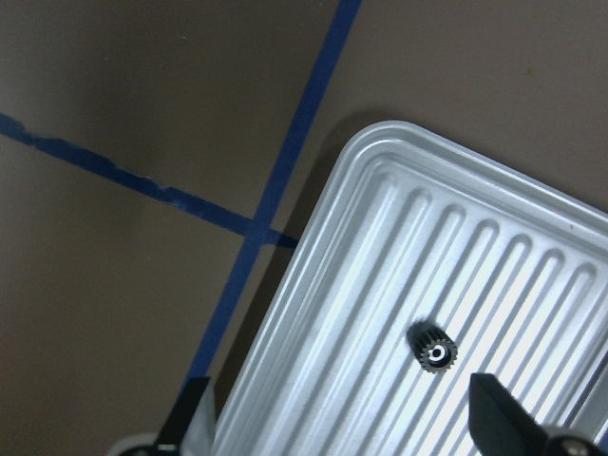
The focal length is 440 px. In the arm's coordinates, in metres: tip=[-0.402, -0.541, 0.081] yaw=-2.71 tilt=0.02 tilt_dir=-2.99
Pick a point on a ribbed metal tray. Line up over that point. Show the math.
Ribbed metal tray: pixel (425, 230)
Where the gripper would land: (325, 316)
Offset right in the image ≈ 0.054 m
Offset up in the image ≈ 0.047 m
Image right, in the arm's axes = (cos(yaw), sin(yaw)) = (cos(-2.71), sin(-2.71)) = (-0.908, -0.418)
Image up, in the arm's axes = (-sin(yaw), cos(yaw)) = (0.418, -0.908)
Move = offset right · image right + offset up · image up = 0.054 · (-0.908, -0.418) + 0.047 · (0.418, -0.908) = (-0.029, -0.065) m
Target = tip + move = (-0.402, -0.541) + (-0.029, -0.065) = (-0.431, -0.606) m
Length of the move = √((-0.029)² + (-0.065)²) = 0.071 m
Lined up already (within 0.02 m)? 0.071 ≥ 0.02, so no
